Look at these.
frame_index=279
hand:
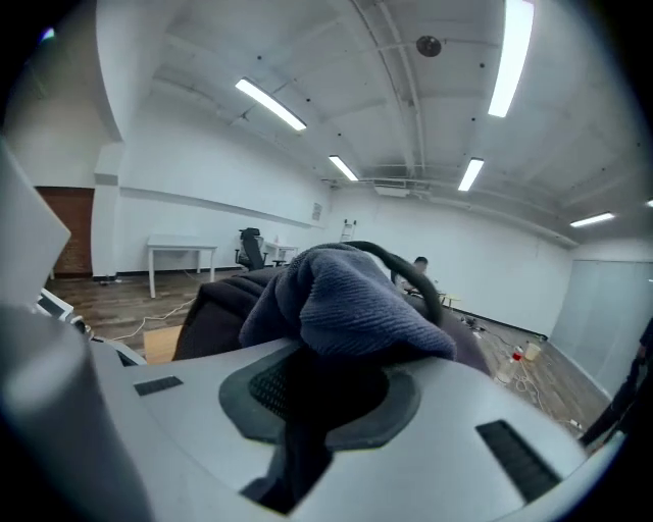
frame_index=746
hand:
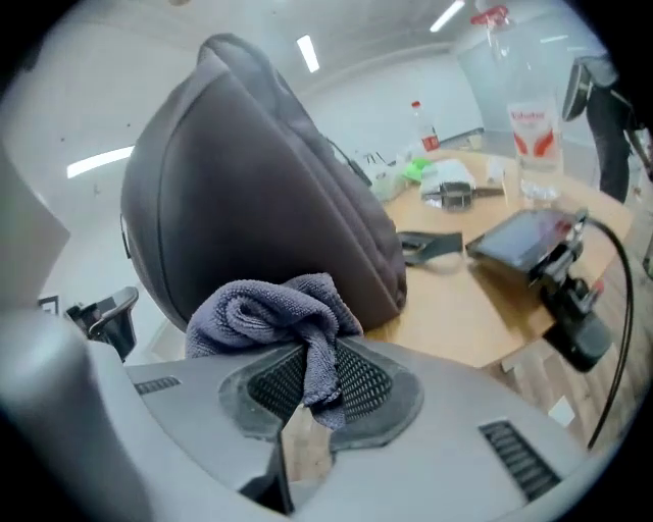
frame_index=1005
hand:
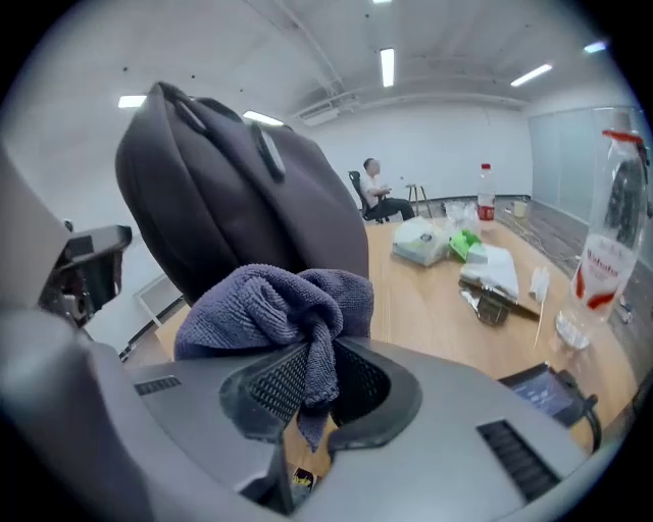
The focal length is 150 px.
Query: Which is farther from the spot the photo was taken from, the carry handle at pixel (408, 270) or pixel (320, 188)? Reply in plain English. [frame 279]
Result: The farther one is pixel (320, 188).
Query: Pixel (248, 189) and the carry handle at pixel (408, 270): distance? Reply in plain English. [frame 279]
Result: ~3.82 metres
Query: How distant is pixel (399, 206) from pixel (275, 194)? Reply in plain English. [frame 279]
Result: roughly 3.51 metres
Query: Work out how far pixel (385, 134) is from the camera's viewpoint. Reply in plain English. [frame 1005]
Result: It's about 3.23 metres away.
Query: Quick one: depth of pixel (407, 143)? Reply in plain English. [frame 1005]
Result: I'd estimate 3.14 metres.
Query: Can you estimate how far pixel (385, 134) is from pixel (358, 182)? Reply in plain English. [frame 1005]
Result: About 2.52 metres, straight-line.
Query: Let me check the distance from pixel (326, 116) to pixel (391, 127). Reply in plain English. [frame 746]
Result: Around 1.75 metres, point to point.
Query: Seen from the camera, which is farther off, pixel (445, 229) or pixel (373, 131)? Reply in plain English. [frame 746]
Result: It's pixel (373, 131).
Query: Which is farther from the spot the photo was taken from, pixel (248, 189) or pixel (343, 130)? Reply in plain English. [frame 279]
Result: Pixel (248, 189), by depth.
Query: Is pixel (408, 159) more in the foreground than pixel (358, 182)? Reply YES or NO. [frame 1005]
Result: NO
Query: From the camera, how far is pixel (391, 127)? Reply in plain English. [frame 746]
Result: It's about 3.17 metres away.
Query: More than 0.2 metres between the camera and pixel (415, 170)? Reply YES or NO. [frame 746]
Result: YES
